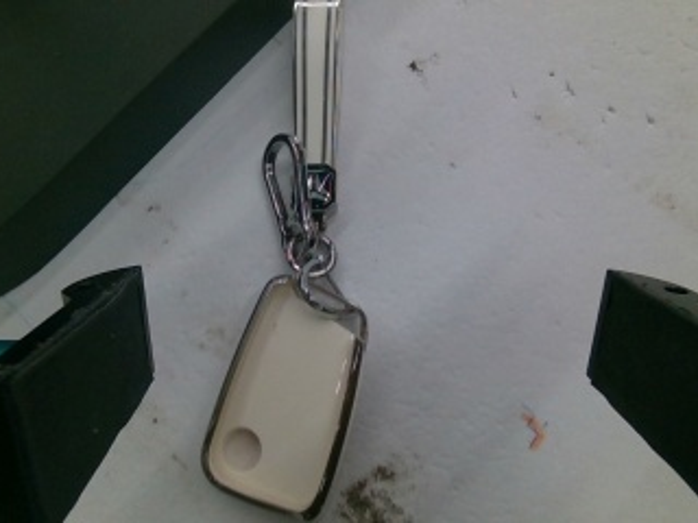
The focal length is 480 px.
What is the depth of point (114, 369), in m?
0.079
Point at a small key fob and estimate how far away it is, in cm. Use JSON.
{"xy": [282, 410], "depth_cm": 14.7}
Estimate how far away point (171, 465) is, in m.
0.156
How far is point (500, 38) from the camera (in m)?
0.187
